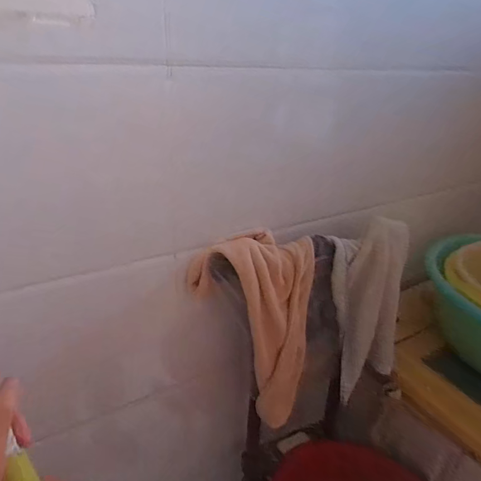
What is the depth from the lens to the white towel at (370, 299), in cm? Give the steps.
Edge pixels: (400, 221), (344, 404)
Real size across the view ≈ 39.6 cm
Apparent size = sqrt((400 - 344)^2 + (404 - 221)^2) = 191 px
Focal length ≈ 350 px
Depth = focal length * real size / apparent size = 350 * 39.6 / 191 = 72.6 cm
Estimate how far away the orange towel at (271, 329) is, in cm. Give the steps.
Edge pixels: (294, 241), (274, 428)
Real size across the view ≈ 36.5 cm
Apparent size = sqrt((294 - 274)^2 + (428 - 241)^2) = 188 px
Depth = focal length * real size / apparent size = 350 * 36.5 / 188 = 68.0 cm
